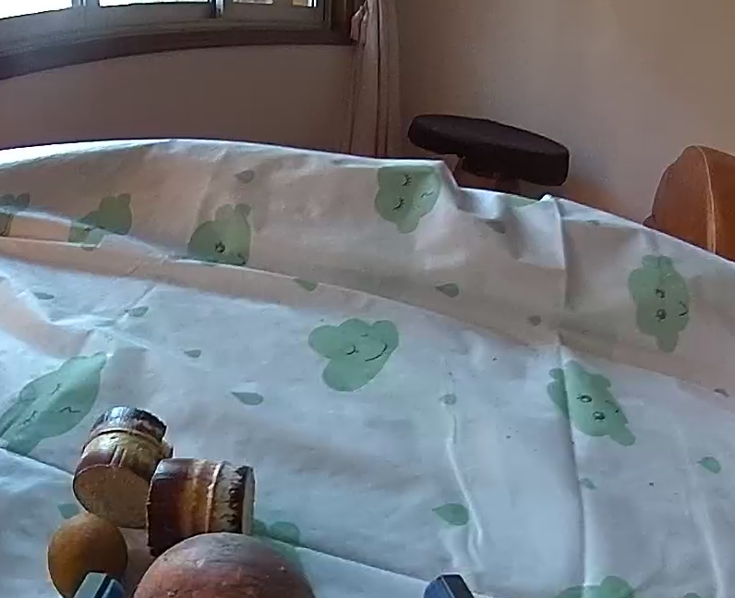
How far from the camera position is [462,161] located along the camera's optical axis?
2025 millimetres

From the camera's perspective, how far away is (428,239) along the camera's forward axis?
0.35 m

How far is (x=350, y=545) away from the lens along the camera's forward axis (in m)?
0.18

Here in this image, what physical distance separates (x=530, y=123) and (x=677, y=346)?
2.19 m

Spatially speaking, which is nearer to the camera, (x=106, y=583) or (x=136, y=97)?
(x=106, y=583)

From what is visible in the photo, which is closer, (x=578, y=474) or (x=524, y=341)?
(x=578, y=474)

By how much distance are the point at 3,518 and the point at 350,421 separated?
5.79 inches

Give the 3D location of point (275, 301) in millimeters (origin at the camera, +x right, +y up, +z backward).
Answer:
(-52, -1, -321)

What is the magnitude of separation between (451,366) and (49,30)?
1.39 metres

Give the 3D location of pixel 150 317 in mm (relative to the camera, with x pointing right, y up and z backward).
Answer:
(-118, -7, -295)

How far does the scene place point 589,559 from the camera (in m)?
0.18

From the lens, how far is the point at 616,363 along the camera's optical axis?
31.5 cm

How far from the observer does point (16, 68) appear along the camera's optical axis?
1071 millimetres

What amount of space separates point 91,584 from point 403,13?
8.621 feet

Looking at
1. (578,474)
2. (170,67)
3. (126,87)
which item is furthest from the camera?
(170,67)

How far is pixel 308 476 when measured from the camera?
0.21 metres

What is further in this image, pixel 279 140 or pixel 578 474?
pixel 279 140

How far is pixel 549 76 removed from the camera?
2185mm

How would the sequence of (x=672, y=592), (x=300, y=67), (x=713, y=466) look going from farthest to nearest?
(x=300, y=67), (x=713, y=466), (x=672, y=592)

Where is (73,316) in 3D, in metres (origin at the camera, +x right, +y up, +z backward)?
(-0.161, -0.004, -0.284)

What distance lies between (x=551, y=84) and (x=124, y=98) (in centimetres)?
166.4

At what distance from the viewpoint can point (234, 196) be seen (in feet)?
1.23

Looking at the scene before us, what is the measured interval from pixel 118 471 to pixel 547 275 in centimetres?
26.6
